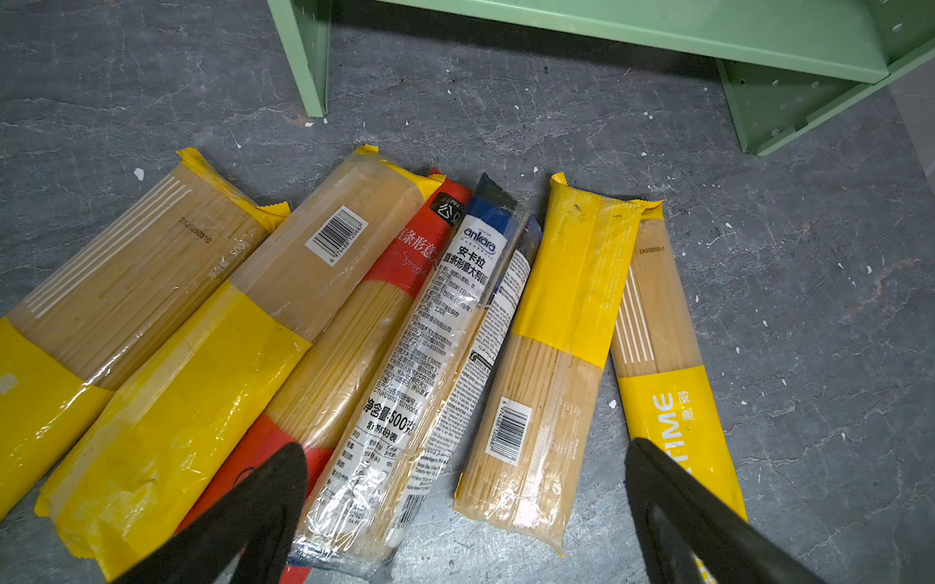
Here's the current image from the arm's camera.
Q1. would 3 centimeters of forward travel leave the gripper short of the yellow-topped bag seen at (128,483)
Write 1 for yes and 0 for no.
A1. 1

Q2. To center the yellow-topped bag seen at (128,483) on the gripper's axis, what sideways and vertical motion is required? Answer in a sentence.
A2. In the wrist camera view, aligning the jaws with the yellow-topped bag seen at (128,483) takes a move of 18.6 centimeters left and 8.9 centimeters down.

